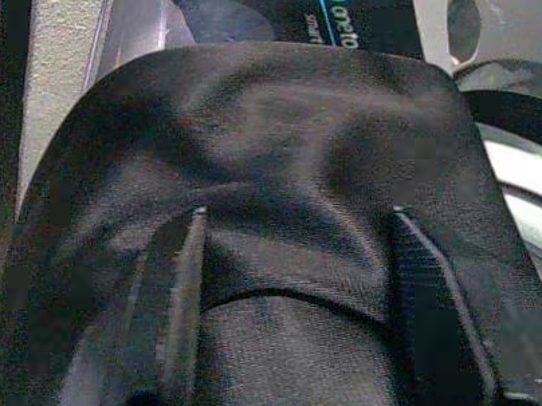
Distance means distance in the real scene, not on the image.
**Question:** The spot at x=377, y=26 and the spot at x=141, y=89: distance?
**Answer:** 96 millimeters.

**Question:** Could you estimate how far the spot at x=301, y=350 is from the camera?
**Answer:** 95 millimeters.

**Question:** Which is at a greater distance from the camera, the spot at x=428, y=336 or the spot at x=141, y=89?
**Answer:** The spot at x=141, y=89.

**Question:** In this picture, how far from the camera is the spot at x=286, y=377?
**Answer:** 92 millimeters.

**Question:** How far off is the spot at x=377, y=26 from whoever took this picture?
**Answer:** 189 millimeters.

**Question:** How far away does the spot at x=435, y=385 sit from the point where this was shot?
**Answer:** 85 millimeters.

**Question:** Depth estimate for the spot at x=238, y=377, please.
**Answer:** 91 millimeters.

